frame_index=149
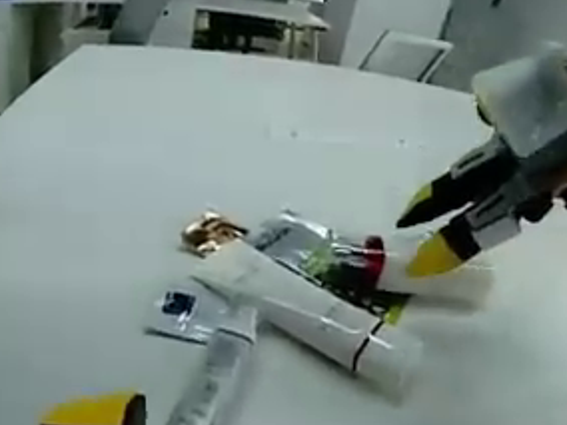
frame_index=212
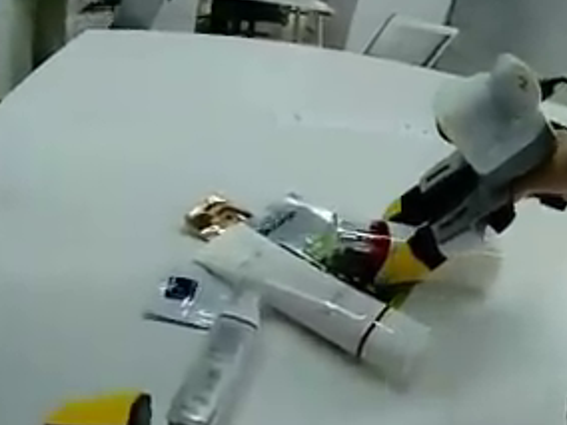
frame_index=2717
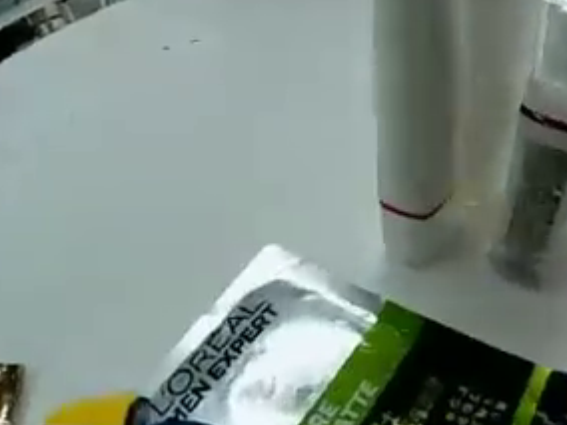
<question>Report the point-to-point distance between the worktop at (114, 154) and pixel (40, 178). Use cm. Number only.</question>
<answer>7.2</answer>
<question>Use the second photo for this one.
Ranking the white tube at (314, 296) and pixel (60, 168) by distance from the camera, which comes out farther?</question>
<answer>pixel (60, 168)</answer>
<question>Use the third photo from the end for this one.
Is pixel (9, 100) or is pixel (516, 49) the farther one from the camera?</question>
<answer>pixel (516, 49)</answer>
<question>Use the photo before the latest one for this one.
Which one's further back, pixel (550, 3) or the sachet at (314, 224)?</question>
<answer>pixel (550, 3)</answer>
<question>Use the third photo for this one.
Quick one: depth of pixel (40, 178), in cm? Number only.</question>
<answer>30.6</answer>
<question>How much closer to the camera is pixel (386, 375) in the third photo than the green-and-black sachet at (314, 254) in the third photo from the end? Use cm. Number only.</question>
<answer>25.3</answer>
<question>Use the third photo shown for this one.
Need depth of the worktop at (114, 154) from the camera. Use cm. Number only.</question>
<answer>30.8</answer>
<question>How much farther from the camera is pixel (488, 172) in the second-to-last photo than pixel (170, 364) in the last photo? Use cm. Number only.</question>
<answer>10.3</answer>
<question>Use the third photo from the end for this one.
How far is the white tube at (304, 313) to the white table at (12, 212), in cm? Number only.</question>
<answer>31.6</answer>
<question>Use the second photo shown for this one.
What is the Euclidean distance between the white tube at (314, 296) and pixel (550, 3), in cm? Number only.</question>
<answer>330.1</answer>
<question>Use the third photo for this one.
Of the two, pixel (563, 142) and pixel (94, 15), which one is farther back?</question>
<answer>pixel (94, 15)</answer>
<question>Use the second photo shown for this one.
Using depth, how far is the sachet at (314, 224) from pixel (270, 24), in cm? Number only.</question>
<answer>347.5</answer>
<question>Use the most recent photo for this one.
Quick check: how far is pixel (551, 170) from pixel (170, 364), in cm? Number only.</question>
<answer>16.2</answer>
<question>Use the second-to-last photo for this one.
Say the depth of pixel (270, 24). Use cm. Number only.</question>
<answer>346.1</answer>
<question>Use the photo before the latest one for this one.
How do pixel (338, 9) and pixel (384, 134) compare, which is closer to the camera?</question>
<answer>pixel (384, 134)</answer>
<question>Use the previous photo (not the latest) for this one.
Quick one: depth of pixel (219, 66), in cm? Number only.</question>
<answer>83.4</answer>
